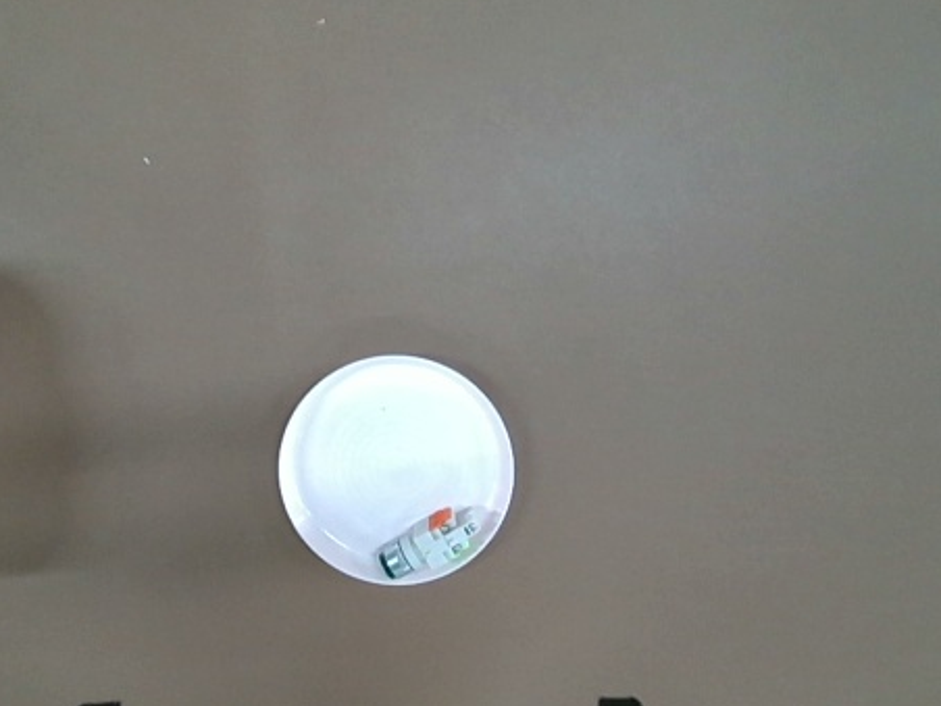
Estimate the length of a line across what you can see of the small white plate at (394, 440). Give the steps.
Actual span ≈ 18.4 cm
Edges: (280, 470), (513, 470)
Span in pixels = 513 - 280 = 233 px
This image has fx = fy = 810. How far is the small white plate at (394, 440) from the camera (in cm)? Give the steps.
Depth = focal length · actual span / span in pixels = 810 · 18.4 / 233 = 64.0 cm
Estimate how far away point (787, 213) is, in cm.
60.6
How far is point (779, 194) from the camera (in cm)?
60.4
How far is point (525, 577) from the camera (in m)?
0.66
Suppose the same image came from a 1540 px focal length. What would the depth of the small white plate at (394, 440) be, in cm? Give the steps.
Depth = focal length · actual span / span in pixels = 1540 · 18.4 / 233 = 121.6 cm
